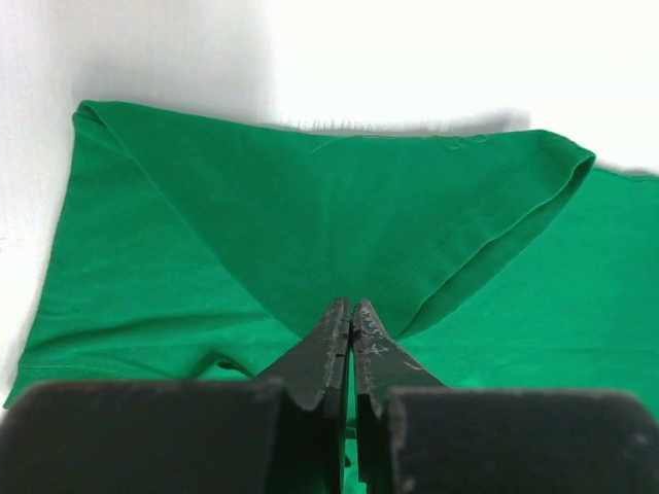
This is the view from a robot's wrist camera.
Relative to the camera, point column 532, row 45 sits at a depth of 222 mm.
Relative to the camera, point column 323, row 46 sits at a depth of 205 mm.
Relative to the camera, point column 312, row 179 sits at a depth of 216 mm.
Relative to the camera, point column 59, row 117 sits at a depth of 197 mm.
